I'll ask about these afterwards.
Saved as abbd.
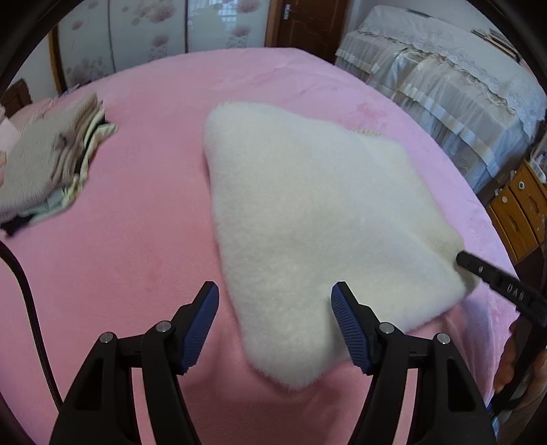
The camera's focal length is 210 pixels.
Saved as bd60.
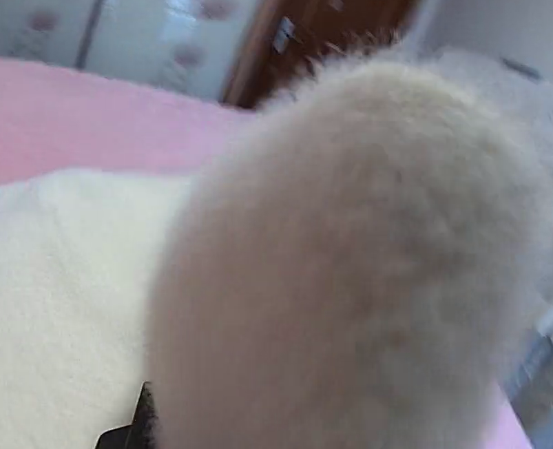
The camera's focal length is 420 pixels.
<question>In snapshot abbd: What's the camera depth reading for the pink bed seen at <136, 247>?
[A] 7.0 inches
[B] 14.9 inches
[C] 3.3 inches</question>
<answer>[A] 7.0 inches</answer>
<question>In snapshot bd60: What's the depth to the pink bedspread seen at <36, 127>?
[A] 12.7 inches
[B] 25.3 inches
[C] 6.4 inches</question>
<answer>[B] 25.3 inches</answer>
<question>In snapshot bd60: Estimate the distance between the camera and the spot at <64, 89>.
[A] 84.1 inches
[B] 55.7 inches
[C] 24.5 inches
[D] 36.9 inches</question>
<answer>[D] 36.9 inches</answer>
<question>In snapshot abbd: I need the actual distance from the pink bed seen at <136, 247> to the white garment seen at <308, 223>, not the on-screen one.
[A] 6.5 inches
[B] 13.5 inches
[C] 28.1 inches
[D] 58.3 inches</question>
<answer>[A] 6.5 inches</answer>
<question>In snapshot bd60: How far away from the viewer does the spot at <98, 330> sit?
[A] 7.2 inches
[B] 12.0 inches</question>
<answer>[A] 7.2 inches</answer>
